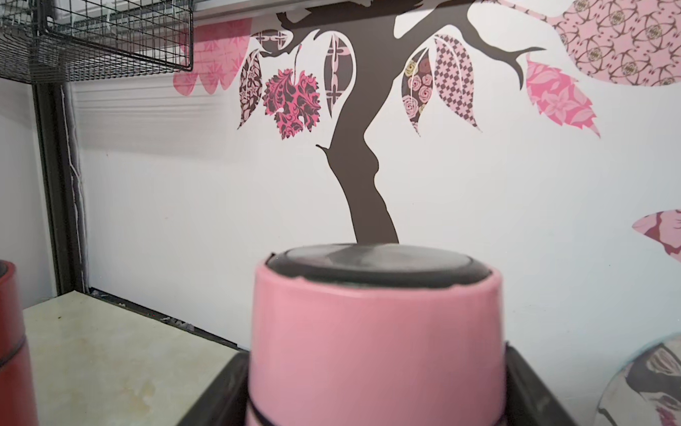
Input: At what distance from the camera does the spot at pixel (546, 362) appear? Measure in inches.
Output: The depth is 12.9 inches.
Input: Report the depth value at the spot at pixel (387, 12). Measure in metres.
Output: I'd estimate 0.358 metres.
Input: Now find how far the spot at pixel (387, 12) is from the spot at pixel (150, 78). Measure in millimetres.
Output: Around 398 millimetres, point to point.
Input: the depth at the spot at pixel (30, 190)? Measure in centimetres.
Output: Roughly 63.4 centimetres from the viewpoint.
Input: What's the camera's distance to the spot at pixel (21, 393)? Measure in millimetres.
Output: About 156 millimetres.
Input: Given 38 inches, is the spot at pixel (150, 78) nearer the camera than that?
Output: yes
